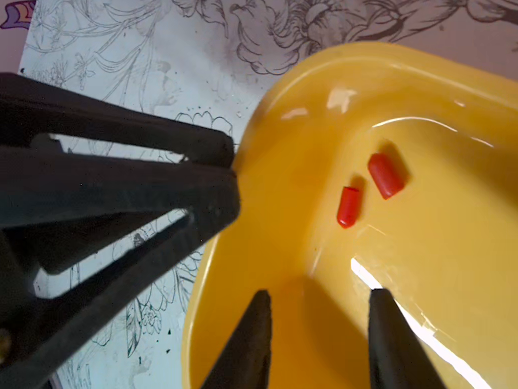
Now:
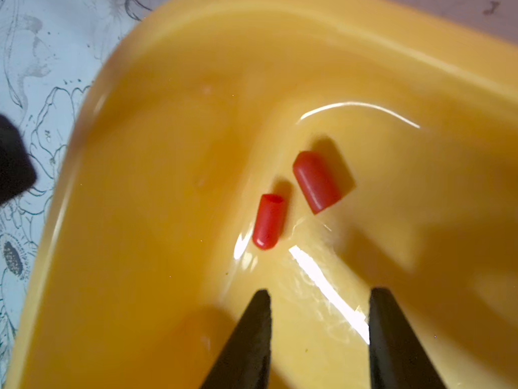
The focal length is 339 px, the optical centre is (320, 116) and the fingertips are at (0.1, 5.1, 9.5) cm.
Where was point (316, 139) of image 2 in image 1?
[383, 144]
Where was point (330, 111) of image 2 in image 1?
[393, 124]
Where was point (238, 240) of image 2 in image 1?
[325, 223]
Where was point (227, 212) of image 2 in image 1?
[320, 200]
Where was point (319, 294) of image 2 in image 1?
[387, 260]
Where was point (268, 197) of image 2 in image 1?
[348, 188]
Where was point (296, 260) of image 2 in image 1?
[369, 234]
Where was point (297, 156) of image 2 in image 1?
[370, 157]
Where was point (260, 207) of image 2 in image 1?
[342, 196]
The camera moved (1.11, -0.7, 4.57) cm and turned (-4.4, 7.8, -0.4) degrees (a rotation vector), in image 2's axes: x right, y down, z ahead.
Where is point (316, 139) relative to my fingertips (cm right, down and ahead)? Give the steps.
Same point in image 1: (383, 144)
Lens distortion: small
With the camera's turn undone = (383, 144) rotated by (4.4, -7.8, 0.4) degrees = (336, 118)
Parallax in y = 118 - 139 = -21 px
Pixels from centre = 118 - 116 = 2 px
Depth = (focal length * move down - pixels from centre * move ahead) / parallax = (339 * (-0.7) - 2 * 4.57) / (-21) = (-237.3 - 9.14) / (-21) = -246.44 / (-21) = 11.7 cm
Right of the camera = (x - centre x) * depth / focal length = (316 - 320) * 11.7 / 339 = -0.1 cm
Down from the camera = (y - centre y) * depth / focal length = (139 - 116) * 11.7 / 339 = 0.8 cm
From the fingertips = (right, down, depth) - fingertips = (-0.1, 0.8, 11.7) - (0.1, 5.1, 9.5) = (-0.2, -4.3, 2.2) cm
Between the fingers? no
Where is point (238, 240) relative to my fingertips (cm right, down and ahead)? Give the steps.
Same point in image 1: (325, 223)
Lens distortion: small
With the camera's turn undone = (325, 223) rotated by (4.4, -7.8, 0.4) degrees = (278, 196)
Parallax in y = 196 - 240 = -44 px
Pixels from centre = 196 - 116 = 80 px
Depth = (focal length * move down - pixels from centre * move ahead) / parallax = (339 * (-0.7) - 80 * 4.57) / (-44) = (-237.3 - 365.6) / (-44) = -602.9 / (-44) = 13.7 cm
Right of the camera: about -3.3 cm
Down from the camera: about 4.7 cm
From the fingertips = (right, down, depth) - fingertips = (-3.3, 4.7, 13.7) - (0.1, 5.1, 9.5) = (-3.4, -0.4, 4.2) cm
Between the fingers? no
